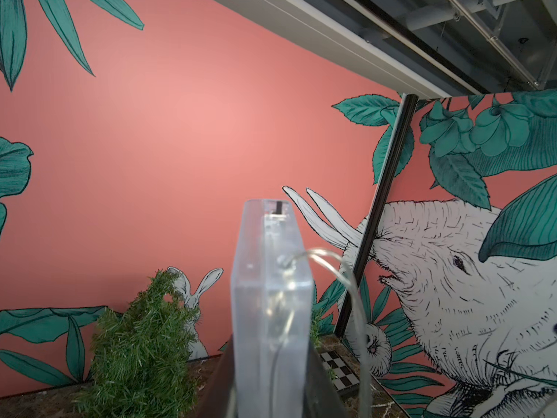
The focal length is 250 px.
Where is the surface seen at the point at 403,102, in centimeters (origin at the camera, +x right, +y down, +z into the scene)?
(46.2, -37.3, 93.4)

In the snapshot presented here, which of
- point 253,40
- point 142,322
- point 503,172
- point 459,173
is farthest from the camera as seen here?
point 459,173

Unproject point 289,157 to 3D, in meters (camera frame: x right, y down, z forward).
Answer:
(0.034, -0.154, 0.786)

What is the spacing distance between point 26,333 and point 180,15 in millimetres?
766

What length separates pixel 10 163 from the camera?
1.502 ft

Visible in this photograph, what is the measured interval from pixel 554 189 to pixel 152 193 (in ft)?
3.161

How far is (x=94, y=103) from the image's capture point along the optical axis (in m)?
0.502

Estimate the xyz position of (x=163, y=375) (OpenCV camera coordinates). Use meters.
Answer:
(-0.200, 0.269, 0.424)

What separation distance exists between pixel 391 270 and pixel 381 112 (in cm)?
54.8

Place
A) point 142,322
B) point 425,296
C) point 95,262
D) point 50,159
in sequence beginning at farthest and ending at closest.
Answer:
point 425,296 → point 95,262 → point 50,159 → point 142,322

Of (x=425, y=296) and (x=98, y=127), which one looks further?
(x=425, y=296)

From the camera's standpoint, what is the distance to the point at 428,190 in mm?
856

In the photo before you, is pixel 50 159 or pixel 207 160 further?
pixel 207 160

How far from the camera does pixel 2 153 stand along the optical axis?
17.66 inches

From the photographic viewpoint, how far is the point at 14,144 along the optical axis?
1.492 feet

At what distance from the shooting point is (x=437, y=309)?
0.803 metres

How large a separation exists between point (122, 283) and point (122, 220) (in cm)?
16.1

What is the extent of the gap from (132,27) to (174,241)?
0.472 m

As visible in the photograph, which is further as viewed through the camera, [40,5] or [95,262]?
[95,262]

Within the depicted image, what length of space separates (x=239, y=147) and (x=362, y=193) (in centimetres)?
52.9

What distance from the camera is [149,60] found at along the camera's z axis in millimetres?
531

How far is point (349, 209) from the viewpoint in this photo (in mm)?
964

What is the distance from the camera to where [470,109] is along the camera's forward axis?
76.9cm
